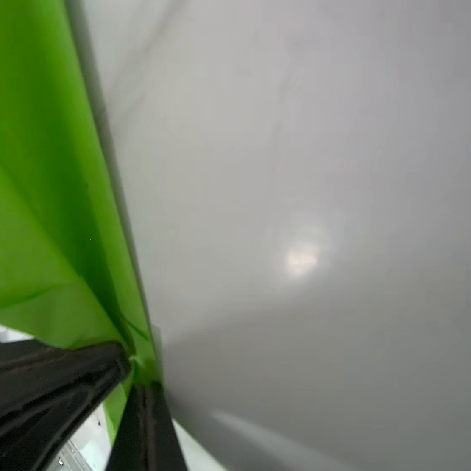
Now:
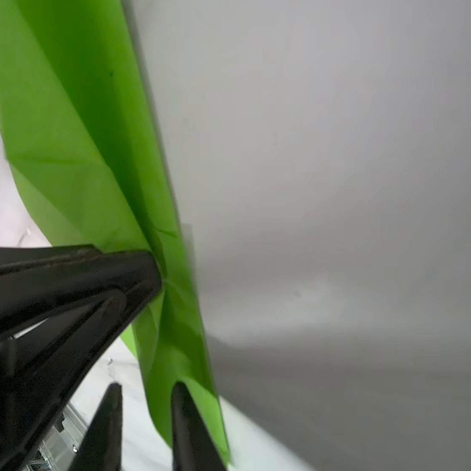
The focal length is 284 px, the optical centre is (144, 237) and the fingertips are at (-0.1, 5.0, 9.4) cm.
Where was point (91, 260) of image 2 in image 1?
[59, 360]
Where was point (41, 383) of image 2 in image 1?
[10, 468]
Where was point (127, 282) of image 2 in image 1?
[95, 373]
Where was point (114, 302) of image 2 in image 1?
[83, 392]
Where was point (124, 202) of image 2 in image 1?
[95, 303]
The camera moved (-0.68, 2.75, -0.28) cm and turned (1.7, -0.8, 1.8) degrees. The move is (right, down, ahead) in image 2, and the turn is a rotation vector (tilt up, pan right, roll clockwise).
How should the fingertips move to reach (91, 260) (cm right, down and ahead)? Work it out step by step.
Match in image 1: (59, 360)
Lens distortion: small
With the camera's turn undone = (59, 360) rotated by (-1.7, 0.8, -1.8) degrees = (66, 372)
Parallax in y = 372 - 260 = 112 px
Pixels from centre = 372 - 237 = 135 px
Depth = (focal length × move down - pixels from centre × move ahead) / parallax = (284 × 2.75 - 135 × (-0.28)) / 112 = (781 - (-37.8)) / 112 = 818.8 / 112 = 7.3 cm
Right of the camera = (x - centre x) × depth / focal length = (91 - 144) × 7.3 / 284 = -1.4 cm
Down from the camera = (y - centre y) × depth / focal length = (260 - 237) × 7.3 / 284 = 0.6 cm
From the fingertips = (right, down, depth) - fingertips = (-1.4, 0.6, 7.3) - (-0.1, 5.0, 9.4) = (-1.3, -4.4, -2.1) cm
Between the fingers? no
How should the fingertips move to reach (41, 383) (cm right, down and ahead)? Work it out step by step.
Match in image 1: (10, 468)
Lens distortion: small
With the camera's turn undone = (10, 468) rotated by (-1.7, 0.8, -1.8) degrees = (19, 485)
Parallax in y = 485 - 383 = 102 px
Pixels from centre = 485 - 237 = 248 px
Depth = (focal length × move down - pixels from centre × move ahead) / parallax = (284 × 2.75 - 248 × (-0.28)) / 102 = (781 - (-69.44)) / 102 = 850.44 / 102 = 8.3 cm
Right of the camera ≈ -3.0 cm
Down from the camera ≈ 4.0 cm
From the fingertips = (right, down, depth) - fingertips = (-3.0, 4.0, 8.3) - (-0.1, 5.0, 9.4) = (-2.9, -1.0, -1.1) cm
Between the fingers? maybe
